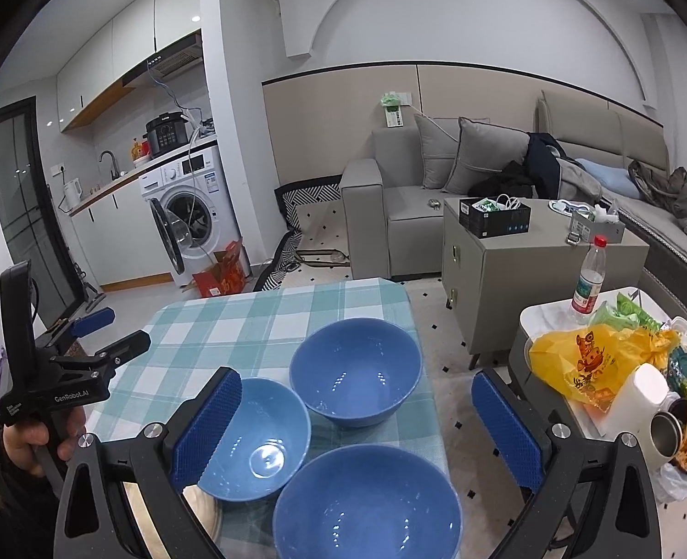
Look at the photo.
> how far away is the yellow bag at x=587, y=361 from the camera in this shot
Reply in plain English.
40 centimetres from the camera.
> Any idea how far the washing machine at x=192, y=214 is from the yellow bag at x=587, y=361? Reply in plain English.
Roughly 185 centimetres.
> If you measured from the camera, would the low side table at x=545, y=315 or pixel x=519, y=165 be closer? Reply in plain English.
The low side table at x=545, y=315 is closest.
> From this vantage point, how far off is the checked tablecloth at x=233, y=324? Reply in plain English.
Depth: 59 centimetres.
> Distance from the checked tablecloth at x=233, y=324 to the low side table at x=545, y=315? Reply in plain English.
About 75 centimetres, straight-line.
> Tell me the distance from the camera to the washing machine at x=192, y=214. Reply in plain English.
It's roughly 147 centimetres from the lens.
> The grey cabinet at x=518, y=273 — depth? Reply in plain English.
Estimated at 64 centimetres.
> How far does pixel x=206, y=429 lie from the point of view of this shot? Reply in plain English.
Somewhere near 8 centimetres.
